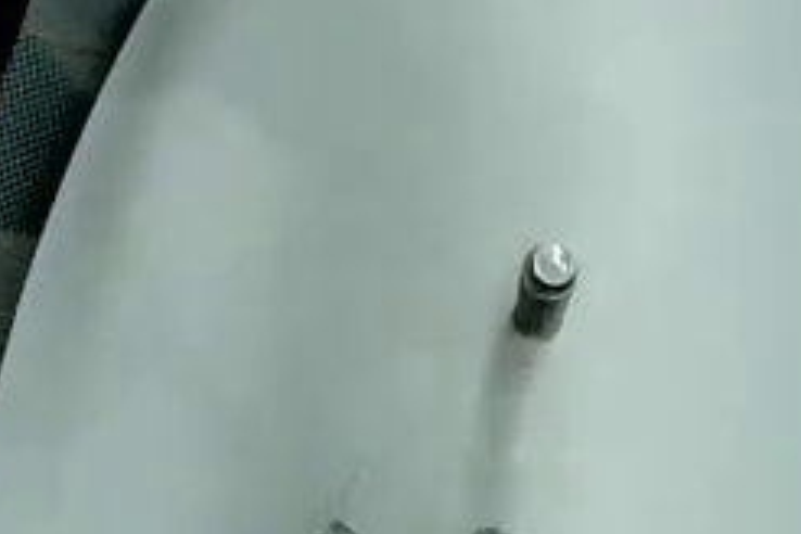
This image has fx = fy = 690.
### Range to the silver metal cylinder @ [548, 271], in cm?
18.2

